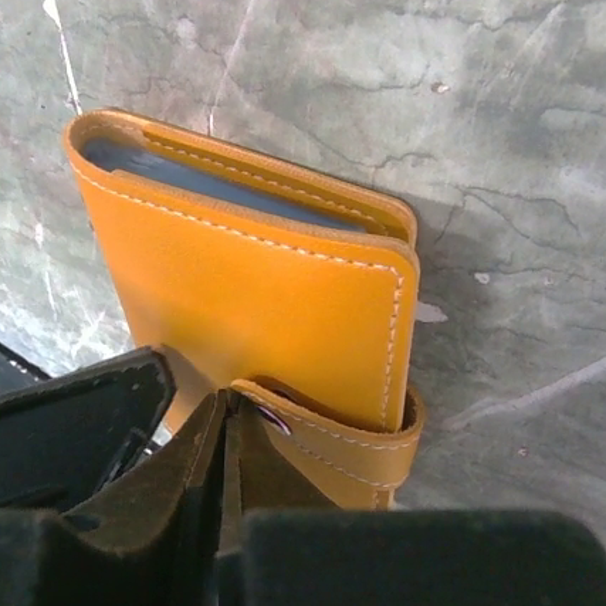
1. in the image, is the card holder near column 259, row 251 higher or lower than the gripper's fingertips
higher
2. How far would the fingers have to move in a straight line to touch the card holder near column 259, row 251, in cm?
roughly 5.3 cm
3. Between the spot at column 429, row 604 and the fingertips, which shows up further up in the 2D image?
the fingertips
